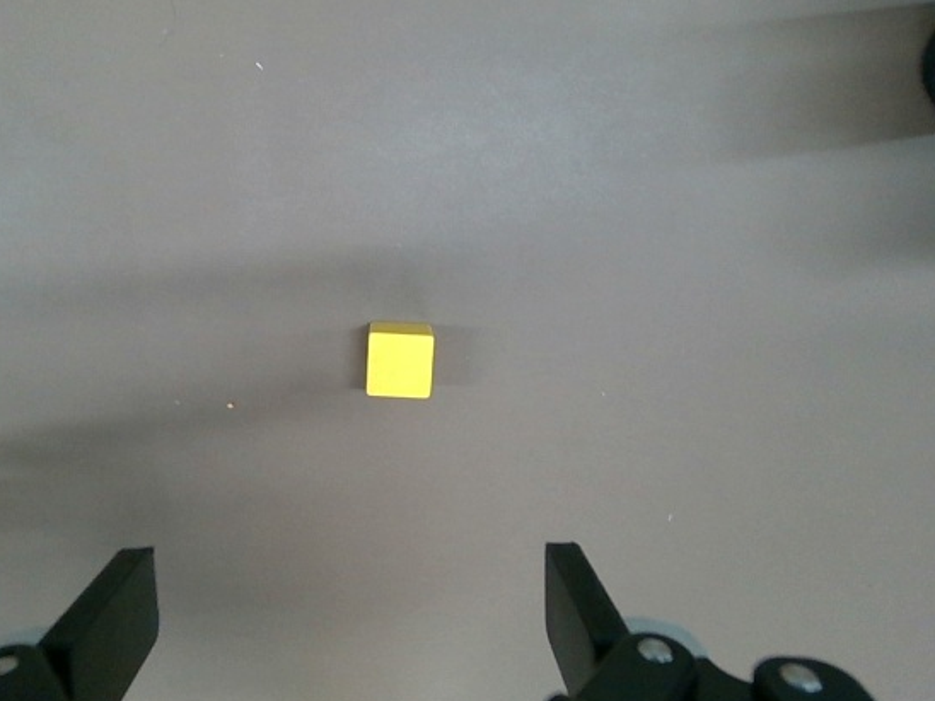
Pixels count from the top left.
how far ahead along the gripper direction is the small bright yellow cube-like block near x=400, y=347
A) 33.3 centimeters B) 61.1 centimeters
A)
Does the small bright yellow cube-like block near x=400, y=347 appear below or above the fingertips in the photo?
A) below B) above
B)
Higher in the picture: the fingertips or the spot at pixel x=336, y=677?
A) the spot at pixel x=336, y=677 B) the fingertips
B)
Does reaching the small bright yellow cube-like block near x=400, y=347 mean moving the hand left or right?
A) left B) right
B)
